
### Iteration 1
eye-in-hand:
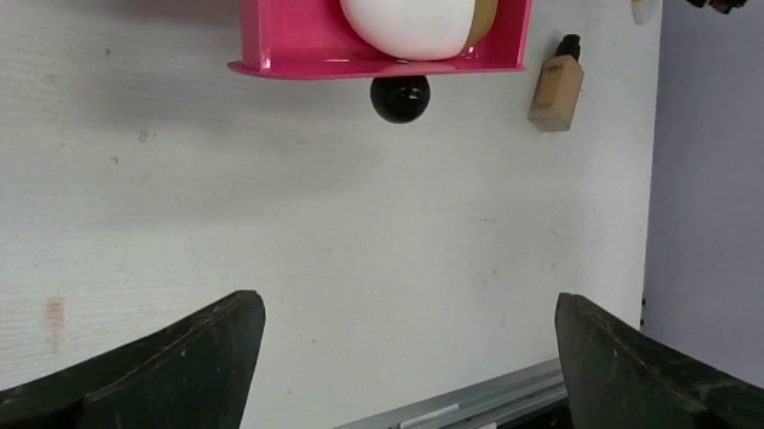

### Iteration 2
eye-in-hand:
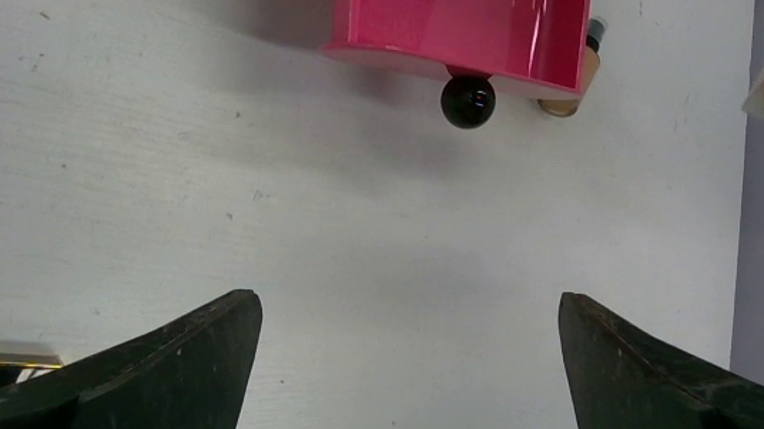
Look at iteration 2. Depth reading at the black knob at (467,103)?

Approx. 30.1 centimetres.

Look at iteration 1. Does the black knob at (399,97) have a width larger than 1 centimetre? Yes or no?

Yes.

